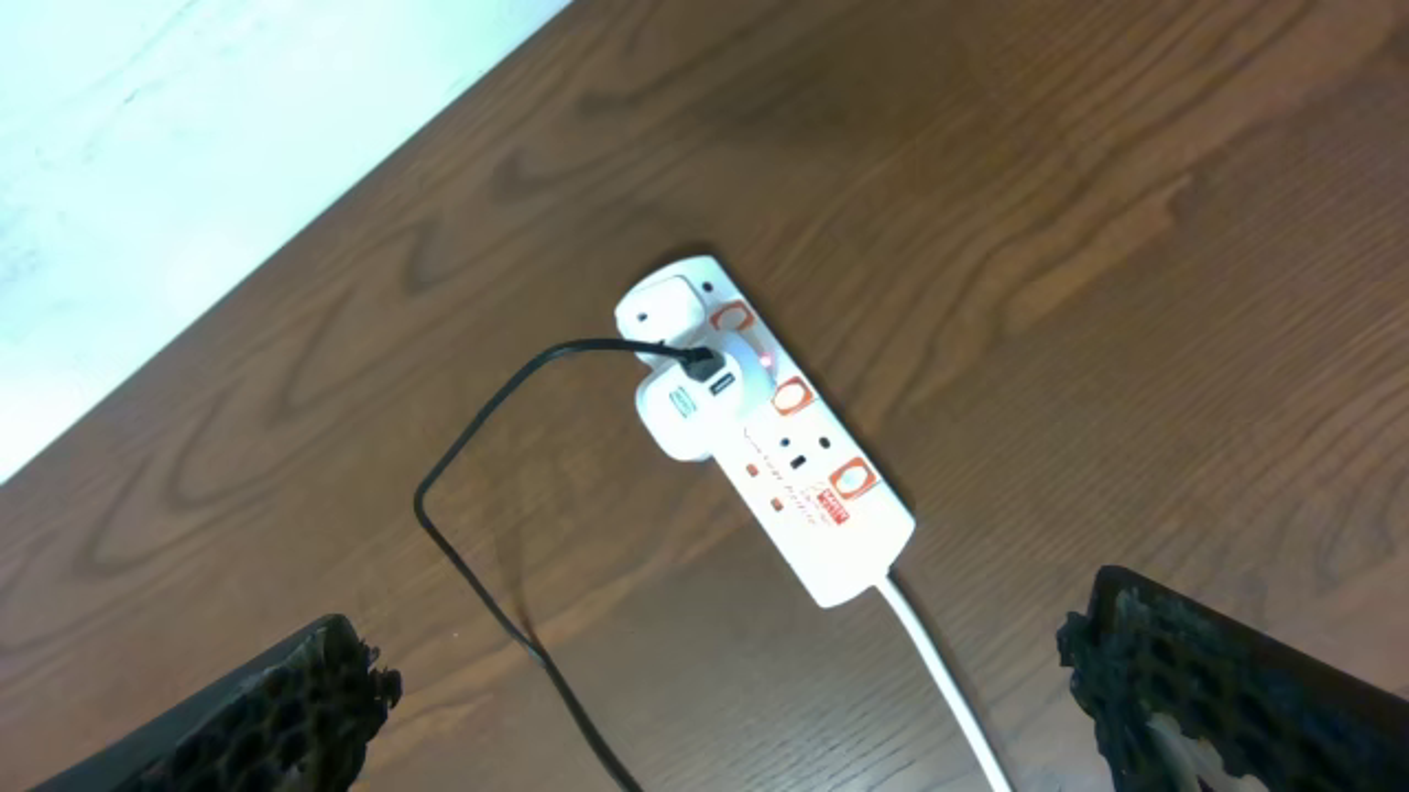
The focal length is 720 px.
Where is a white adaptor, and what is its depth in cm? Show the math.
Location: (736, 410)
Edges: (636, 285), (869, 586)
Apparent size = √((869 − 636)² + (586 − 285)²) = 381 px
Actual size ≈ 20.5 cm
Distance from the camera = focal length × actual size / apparent size = 720 × 20.5 / 381 = 38.7 cm
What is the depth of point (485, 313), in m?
0.464
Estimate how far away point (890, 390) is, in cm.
39.3
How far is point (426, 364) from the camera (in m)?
0.470
